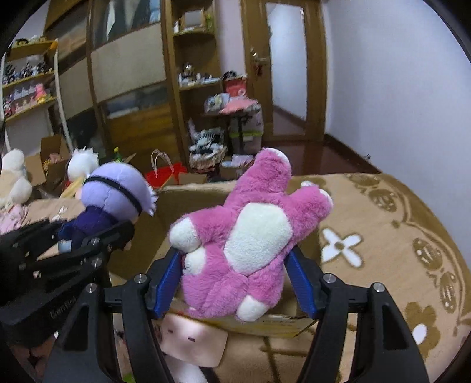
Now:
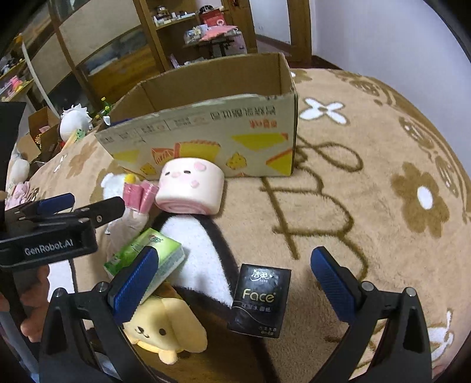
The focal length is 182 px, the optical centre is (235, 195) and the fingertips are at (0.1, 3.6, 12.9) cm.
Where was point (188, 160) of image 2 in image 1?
[193, 325]
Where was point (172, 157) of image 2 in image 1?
[176, 311]
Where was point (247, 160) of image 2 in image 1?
[253, 331]
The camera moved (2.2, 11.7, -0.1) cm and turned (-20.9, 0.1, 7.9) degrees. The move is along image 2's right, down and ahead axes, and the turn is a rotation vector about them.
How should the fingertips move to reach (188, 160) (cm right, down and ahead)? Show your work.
In image 1: (193, 325)
Lens distortion: too large to triangulate
Depth ~ 19.3 cm
Right of the camera ~ -5.2 cm
Down from the camera ~ -3.9 cm
Offset = (right, down, depth) - fingertips = (-5.2, -3.9, 19.3) - (0.1, 3.6, 12.9) = (-5.3, -7.5, 6.4) cm
Between the fingers? no
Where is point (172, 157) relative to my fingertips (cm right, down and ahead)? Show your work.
In image 1: (176, 311)
Lens distortion: too large to triangulate
Depth ~ 20.7 cm
Right of the camera ~ -7.5 cm
Down from the camera ~ -4.6 cm
Offset = (right, down, depth) - fingertips = (-7.5, -4.6, 20.7) - (0.1, 3.6, 12.9) = (-7.6, -8.2, 7.8) cm
Between the fingers? no
